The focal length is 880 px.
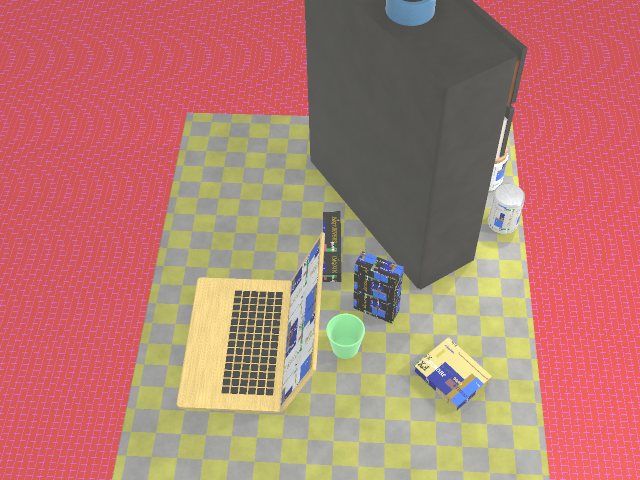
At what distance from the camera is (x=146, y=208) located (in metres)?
3.351

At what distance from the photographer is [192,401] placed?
1.868 meters

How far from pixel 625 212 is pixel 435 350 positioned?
1684mm

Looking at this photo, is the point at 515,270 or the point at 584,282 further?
the point at 584,282

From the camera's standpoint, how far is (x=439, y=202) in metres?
1.801

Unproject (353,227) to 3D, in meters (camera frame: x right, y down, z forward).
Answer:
(0.082, -0.031, 2.155)

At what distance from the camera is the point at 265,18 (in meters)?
4.009

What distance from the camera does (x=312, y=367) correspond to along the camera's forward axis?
1.699 meters

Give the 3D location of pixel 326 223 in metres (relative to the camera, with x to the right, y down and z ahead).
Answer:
(0.016, -0.040, 2.117)

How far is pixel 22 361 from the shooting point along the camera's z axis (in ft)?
9.717

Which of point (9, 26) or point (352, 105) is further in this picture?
point (9, 26)

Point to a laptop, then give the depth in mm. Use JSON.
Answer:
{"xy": [253, 340], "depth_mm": 1955}

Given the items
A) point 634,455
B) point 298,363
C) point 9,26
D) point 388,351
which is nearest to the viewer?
point 298,363

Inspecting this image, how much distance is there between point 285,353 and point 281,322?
3.30 inches

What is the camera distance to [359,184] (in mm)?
2070

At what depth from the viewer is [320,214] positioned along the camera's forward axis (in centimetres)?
218.1

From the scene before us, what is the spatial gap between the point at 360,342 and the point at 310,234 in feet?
1.191

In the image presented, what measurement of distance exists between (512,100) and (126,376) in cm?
173.9
